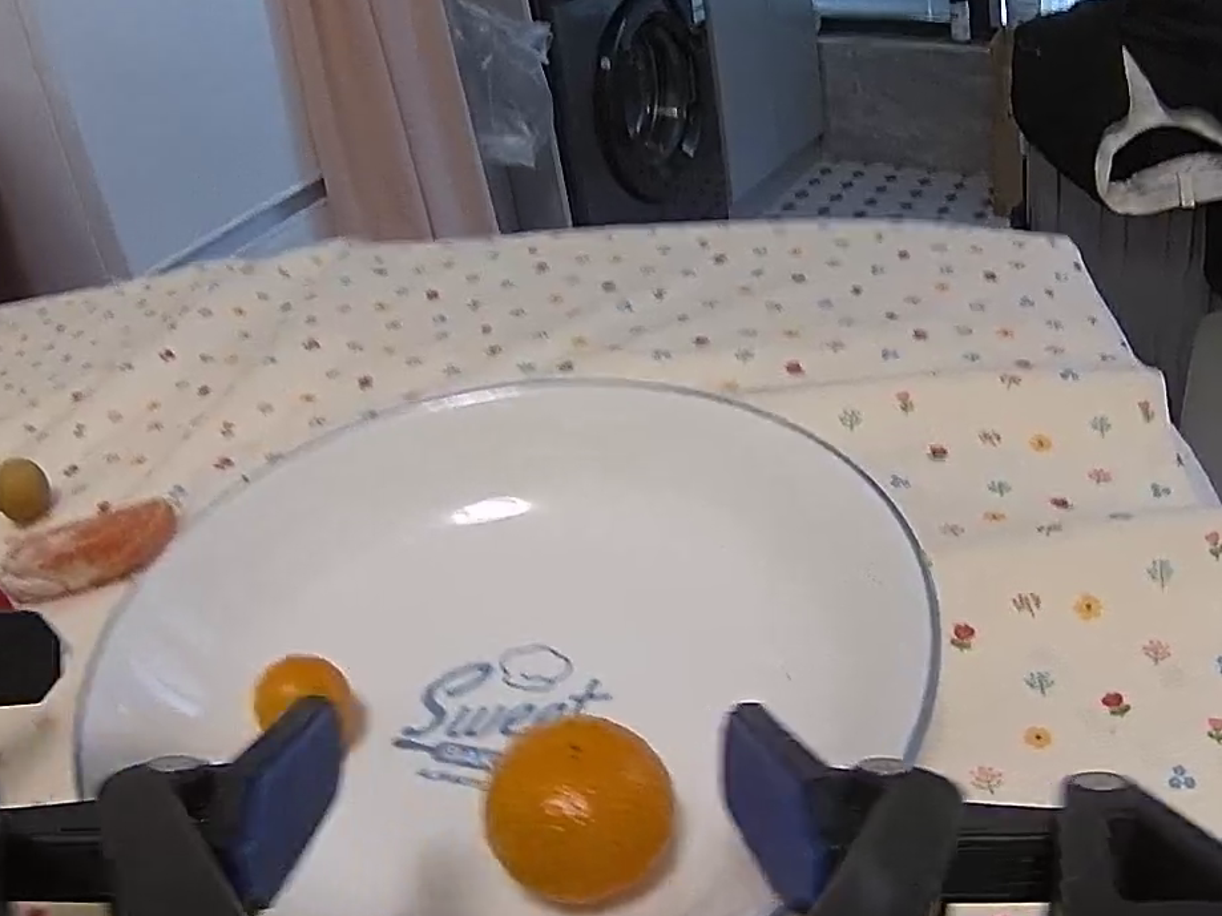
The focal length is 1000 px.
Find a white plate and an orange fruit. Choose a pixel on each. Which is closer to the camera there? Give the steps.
White plate: at (642, 555), depth ≈ 27.4 cm
Orange fruit: at (583, 801), depth ≈ 18.2 cm
Compare the depths: 18.2 < 27.4
Answer: orange fruit
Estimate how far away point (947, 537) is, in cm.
26.5
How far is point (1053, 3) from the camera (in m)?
2.104
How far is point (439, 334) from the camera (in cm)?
44.1
